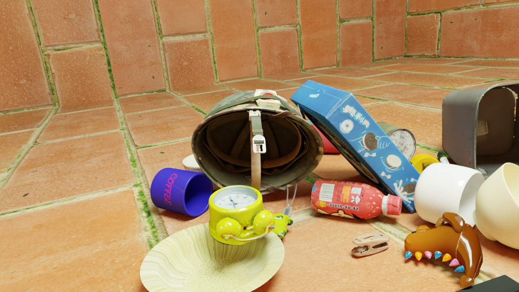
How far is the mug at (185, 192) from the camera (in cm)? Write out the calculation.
Endpoints: (151, 182), (209, 197)
Physical size ≈ 11.3 cm
Size in pixels = √((209 − 151)² + (197 − 182)²) = 60 px
Focal length ≈ 370 px
Depth = focal length × physical size / size in pixels = 370 × 11.3 / 60 = 69.7 cm
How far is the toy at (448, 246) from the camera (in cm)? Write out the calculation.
Endpoints: (407, 236), (478, 275)
Physical size ≈ 10.2 cm
Size in pixels = √((478 − 407)² + (275 − 236)²) = 81 px
Depth = focal length × physical size / size in pixels = 370 × 10.2 / 81 = 46.6 cm
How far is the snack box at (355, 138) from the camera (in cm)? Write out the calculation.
Endpoints: (299, 86), (415, 208)
Physical size ≈ 29.8 cm
Size in pixels = √((415 − 299)² + (208 − 86)²) = 168 px
Depth = focal length × physical size / size in pixels = 370 × 29.8 / 168 = 65.6 cm
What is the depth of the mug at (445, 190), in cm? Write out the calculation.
Endpoints: (417, 180), (484, 180)
Physical size ≈ 10.2 cm
Size in pixels = 484 − 417 = 67 px
Depth = focal length × physical size / size in pixels = 370 × 10.2 / 67 = 56.3 cm
